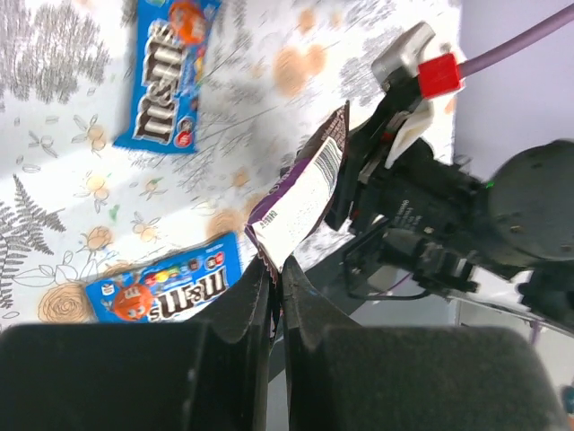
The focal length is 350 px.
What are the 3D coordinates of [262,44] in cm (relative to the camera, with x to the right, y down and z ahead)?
(-1.6, -16.3, 32.7)

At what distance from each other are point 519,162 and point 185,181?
0.24 meters

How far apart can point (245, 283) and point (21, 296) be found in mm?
229

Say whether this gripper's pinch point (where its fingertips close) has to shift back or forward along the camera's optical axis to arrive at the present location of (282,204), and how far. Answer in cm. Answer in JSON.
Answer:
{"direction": "back", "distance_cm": 1.9}

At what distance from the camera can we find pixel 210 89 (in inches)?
11.99

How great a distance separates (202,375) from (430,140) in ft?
2.04

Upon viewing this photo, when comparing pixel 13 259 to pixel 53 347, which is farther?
pixel 13 259

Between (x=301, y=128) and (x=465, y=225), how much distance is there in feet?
0.69

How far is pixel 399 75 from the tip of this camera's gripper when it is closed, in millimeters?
126

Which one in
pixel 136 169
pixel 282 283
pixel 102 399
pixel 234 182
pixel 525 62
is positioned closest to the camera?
pixel 102 399

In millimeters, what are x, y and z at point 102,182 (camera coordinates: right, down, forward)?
(-135, -27, 266)

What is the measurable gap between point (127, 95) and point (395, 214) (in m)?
0.22

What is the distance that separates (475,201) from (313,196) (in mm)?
122

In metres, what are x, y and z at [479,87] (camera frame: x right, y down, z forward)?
(0.350, -0.230, 0.611)

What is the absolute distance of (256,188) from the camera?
36.6 cm

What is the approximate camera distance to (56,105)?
0.23m

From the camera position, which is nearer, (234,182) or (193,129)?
(193,129)

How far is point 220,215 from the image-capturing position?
0.34 meters

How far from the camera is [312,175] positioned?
150 millimetres

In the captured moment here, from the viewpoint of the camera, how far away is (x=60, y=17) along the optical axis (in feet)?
0.73

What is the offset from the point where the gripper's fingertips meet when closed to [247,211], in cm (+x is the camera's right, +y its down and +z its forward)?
(-3.2, -2.6, 21.6)

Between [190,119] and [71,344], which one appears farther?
[190,119]

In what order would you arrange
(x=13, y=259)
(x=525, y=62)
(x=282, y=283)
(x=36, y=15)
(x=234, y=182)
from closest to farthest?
(x=282, y=283), (x=36, y=15), (x=13, y=259), (x=234, y=182), (x=525, y=62)

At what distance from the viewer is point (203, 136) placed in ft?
1.02

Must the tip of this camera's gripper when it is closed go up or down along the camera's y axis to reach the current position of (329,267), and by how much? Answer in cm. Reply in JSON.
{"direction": "down", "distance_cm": 4.8}

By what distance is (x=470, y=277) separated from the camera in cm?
43.7

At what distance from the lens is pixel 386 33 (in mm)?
439
